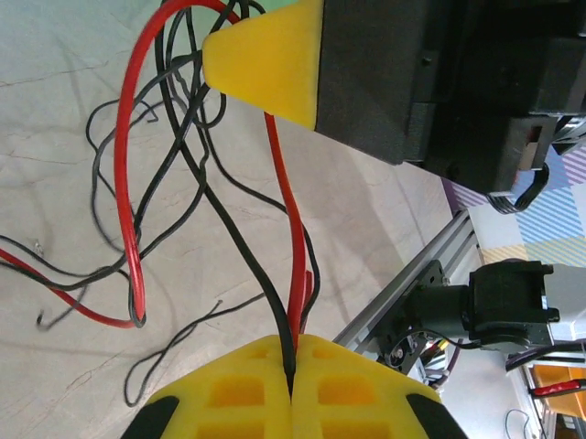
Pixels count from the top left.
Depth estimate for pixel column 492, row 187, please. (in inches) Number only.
4
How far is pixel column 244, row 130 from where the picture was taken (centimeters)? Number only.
31
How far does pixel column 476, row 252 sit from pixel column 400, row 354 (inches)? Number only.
15
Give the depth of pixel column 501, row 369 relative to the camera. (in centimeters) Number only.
65
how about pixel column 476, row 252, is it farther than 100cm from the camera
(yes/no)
No
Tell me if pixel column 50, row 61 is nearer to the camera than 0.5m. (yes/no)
Yes
